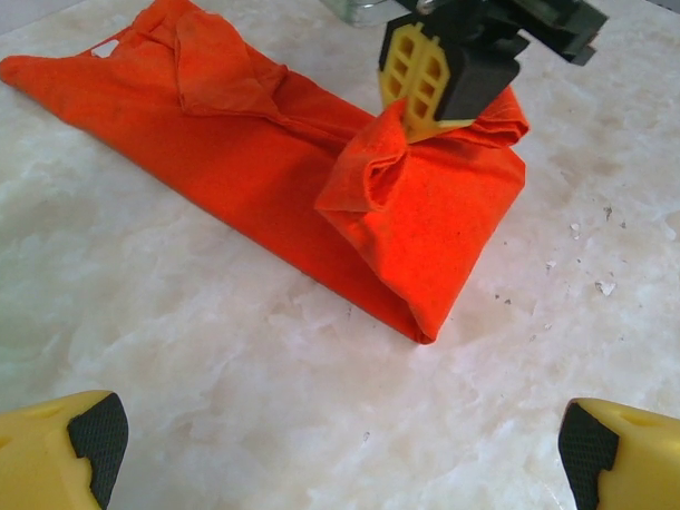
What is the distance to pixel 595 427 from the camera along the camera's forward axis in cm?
8.2

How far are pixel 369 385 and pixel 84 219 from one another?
24.8cm

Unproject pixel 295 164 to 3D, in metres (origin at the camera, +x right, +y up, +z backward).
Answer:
(-0.036, 0.075, -0.364)

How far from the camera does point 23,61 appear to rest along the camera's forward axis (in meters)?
0.392

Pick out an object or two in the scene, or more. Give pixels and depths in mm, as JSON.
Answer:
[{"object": "white neck label", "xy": [105, 50], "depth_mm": 436}]

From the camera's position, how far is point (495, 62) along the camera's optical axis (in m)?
0.208

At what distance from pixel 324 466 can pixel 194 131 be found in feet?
0.931

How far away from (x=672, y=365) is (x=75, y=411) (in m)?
0.360

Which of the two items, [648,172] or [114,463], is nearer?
[114,463]

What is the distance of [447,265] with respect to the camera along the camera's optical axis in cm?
28.2

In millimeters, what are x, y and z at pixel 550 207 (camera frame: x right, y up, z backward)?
(178, 40, -371)

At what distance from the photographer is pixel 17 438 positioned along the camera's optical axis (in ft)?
0.231

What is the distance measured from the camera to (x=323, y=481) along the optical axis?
0.821 feet

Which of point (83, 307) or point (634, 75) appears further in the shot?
point (634, 75)

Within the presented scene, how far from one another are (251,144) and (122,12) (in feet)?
0.867

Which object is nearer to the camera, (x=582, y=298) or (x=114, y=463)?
(x=114, y=463)

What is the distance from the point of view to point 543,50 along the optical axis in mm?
495

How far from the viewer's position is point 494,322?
0.310 m
